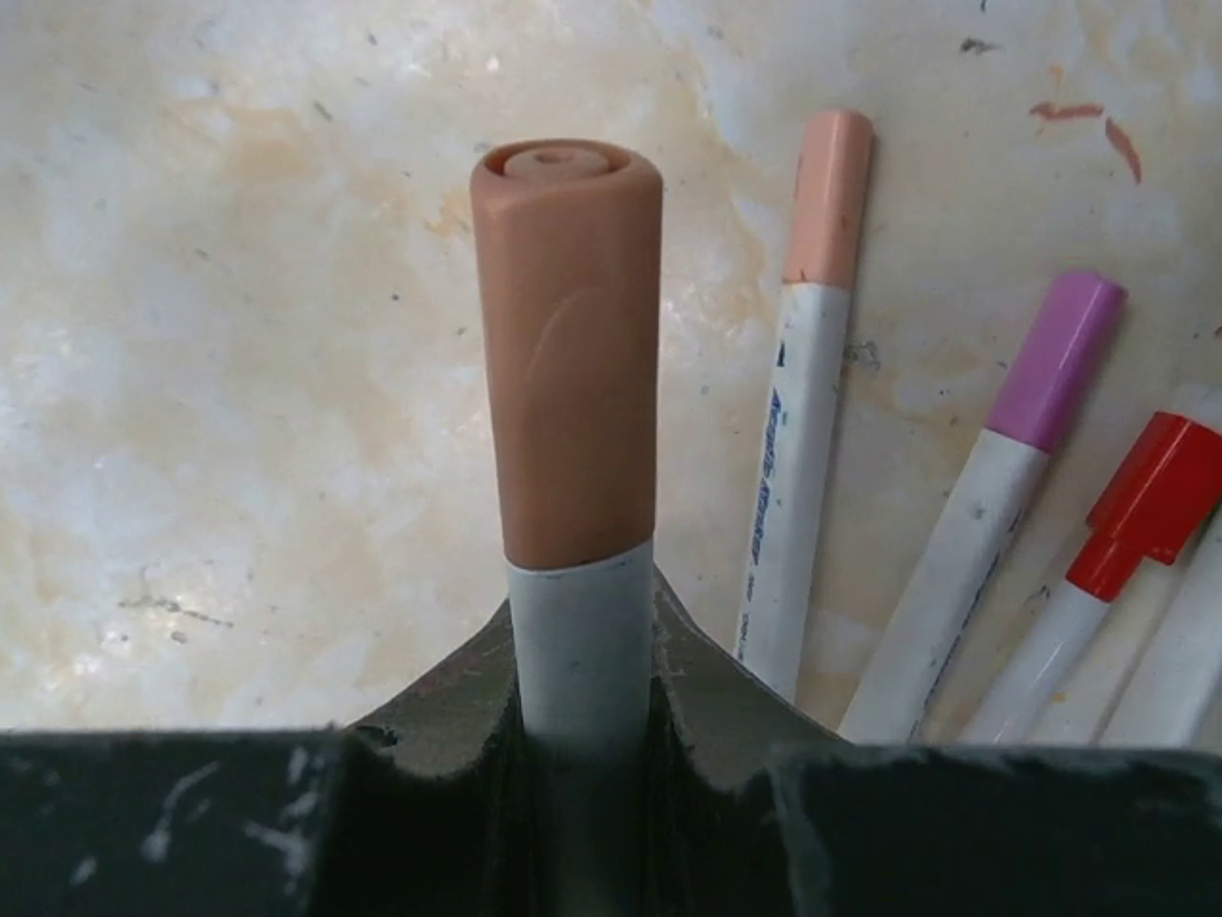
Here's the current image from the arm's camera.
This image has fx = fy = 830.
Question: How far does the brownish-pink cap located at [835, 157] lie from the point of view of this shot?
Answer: About 145 mm.

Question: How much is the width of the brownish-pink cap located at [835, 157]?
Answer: About 12 mm.

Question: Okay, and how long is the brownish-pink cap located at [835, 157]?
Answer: About 30 mm.

